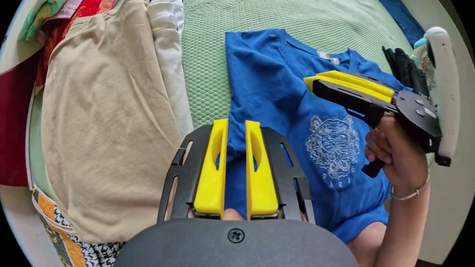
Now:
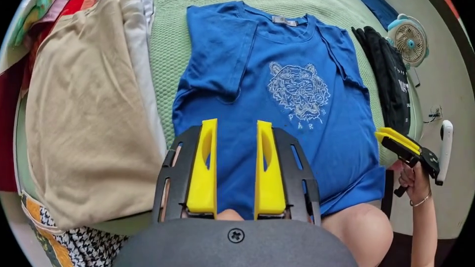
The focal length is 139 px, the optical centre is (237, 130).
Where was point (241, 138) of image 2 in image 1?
hidden
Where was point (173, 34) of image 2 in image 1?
[207, 48]
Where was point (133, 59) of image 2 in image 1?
[169, 87]
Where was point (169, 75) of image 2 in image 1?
[205, 98]
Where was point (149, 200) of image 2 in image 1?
hidden
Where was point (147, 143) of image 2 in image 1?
hidden
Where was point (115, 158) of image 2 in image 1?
[151, 191]
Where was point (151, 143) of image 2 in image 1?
hidden
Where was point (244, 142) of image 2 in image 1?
hidden
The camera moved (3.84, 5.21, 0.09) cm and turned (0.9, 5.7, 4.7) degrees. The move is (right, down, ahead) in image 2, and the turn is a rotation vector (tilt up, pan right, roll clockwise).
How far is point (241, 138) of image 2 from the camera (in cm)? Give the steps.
In image 1: hidden, so can't triangulate
Depth ≈ 22.1 cm
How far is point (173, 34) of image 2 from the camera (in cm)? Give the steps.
In image 1: (207, 48)
Lens distortion: too large to triangulate
Depth ≈ 22.2 cm
